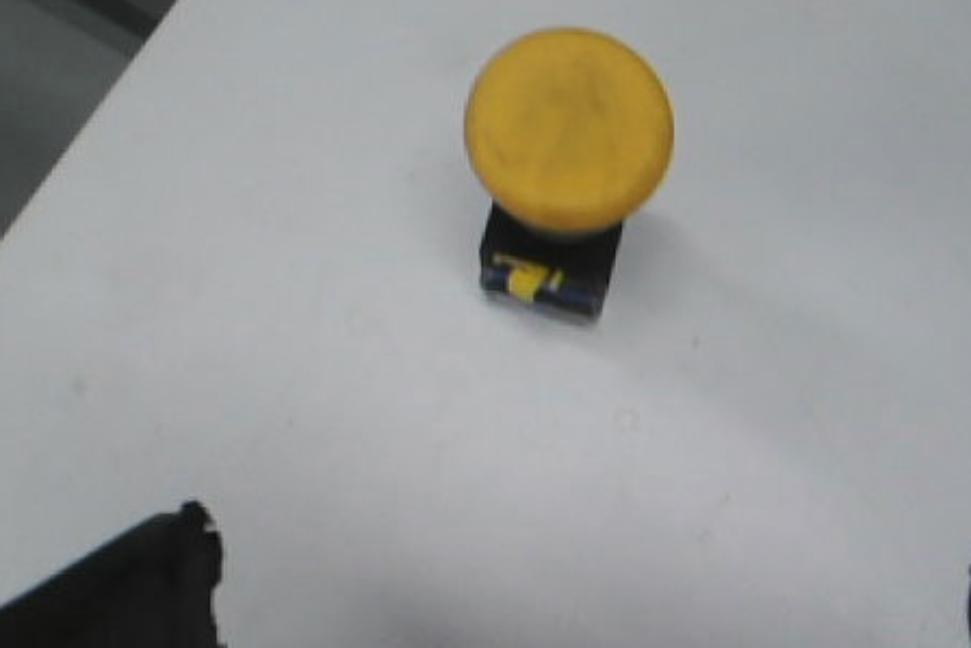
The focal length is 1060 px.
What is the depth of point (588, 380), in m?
0.256
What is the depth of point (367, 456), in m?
0.247
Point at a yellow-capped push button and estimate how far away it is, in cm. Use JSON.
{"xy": [568, 111], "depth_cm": 19.2}
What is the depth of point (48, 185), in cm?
25.7
